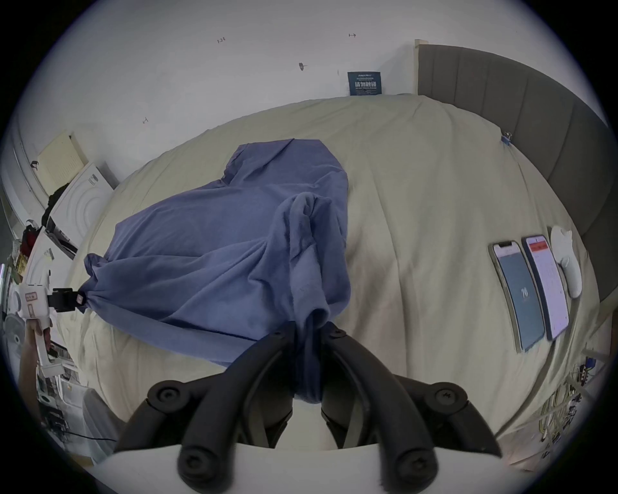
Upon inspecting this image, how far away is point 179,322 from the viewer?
0.17 m

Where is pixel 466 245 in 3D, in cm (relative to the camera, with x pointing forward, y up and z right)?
(16.4, 0.2, 18.6)

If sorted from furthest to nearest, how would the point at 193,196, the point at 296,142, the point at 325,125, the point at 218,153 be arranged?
1. the point at 218,153
2. the point at 325,125
3. the point at 296,142
4. the point at 193,196

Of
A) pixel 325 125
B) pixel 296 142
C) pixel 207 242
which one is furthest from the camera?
pixel 325 125

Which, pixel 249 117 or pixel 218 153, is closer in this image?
pixel 218 153

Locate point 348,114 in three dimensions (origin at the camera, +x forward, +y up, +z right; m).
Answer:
(0.420, 0.372, 0.112)

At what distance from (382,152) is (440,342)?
11.74 inches

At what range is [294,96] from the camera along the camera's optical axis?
0.73 meters

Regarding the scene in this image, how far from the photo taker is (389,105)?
1.458 ft

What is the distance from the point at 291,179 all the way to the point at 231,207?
0.10 metres

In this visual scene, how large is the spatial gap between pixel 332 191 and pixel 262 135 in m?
0.35

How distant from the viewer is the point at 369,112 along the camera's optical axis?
1.360 feet

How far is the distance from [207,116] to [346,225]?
1069 millimetres

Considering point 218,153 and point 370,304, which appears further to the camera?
point 218,153

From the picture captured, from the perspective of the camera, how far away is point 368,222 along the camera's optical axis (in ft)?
0.67

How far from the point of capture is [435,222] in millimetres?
188

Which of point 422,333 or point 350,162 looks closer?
point 422,333

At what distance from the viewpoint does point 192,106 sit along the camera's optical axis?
67.0 centimetres

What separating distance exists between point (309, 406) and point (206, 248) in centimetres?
22.2

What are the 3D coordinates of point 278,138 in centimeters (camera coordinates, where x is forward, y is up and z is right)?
(39.2, 26.6, -7.5)

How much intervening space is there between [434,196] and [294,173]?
0.21m

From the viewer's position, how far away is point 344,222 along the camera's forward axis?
0.663 ft

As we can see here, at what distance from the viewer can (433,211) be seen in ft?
0.64
